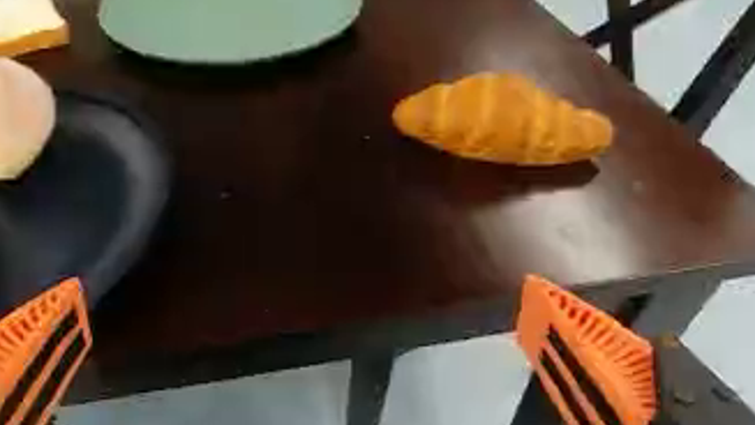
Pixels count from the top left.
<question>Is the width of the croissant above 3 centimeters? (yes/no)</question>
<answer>Yes</answer>
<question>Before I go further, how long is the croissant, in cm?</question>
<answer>13.7 centimeters</answer>
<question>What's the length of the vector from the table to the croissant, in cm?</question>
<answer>13.6 centimeters</answer>
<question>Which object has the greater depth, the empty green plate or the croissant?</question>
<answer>The empty green plate</answer>
